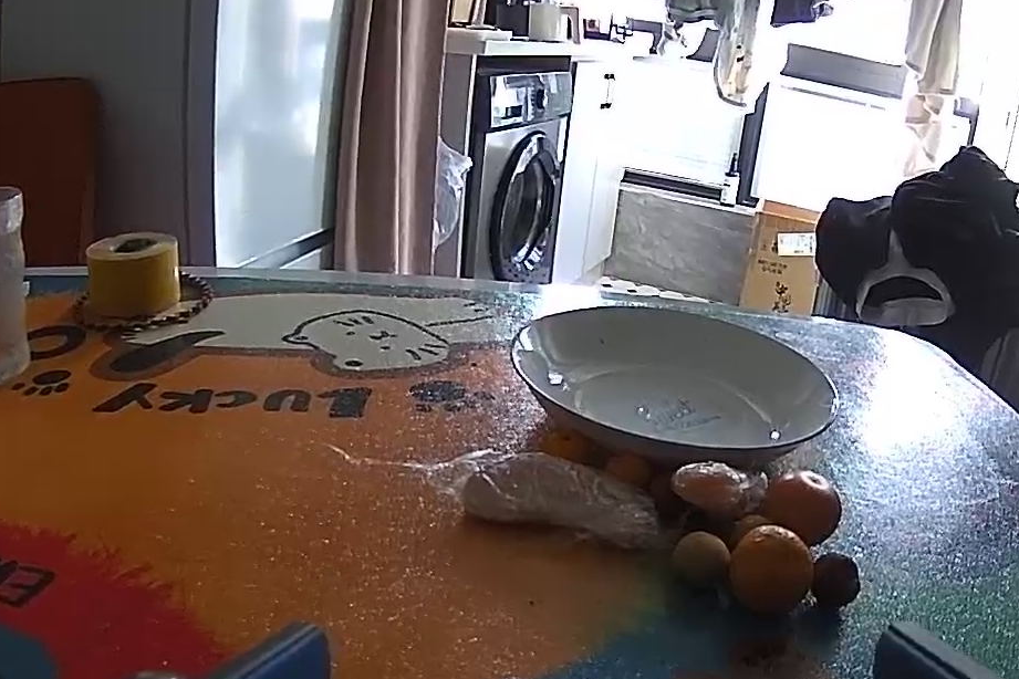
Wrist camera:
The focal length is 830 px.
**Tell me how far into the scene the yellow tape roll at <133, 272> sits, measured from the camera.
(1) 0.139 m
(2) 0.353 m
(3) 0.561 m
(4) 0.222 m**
(3) 0.561 m

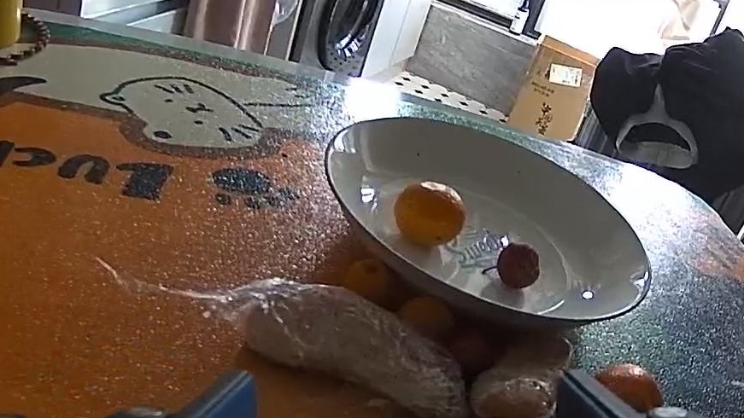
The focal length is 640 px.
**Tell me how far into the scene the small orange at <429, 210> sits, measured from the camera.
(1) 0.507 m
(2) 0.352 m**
(2) 0.352 m

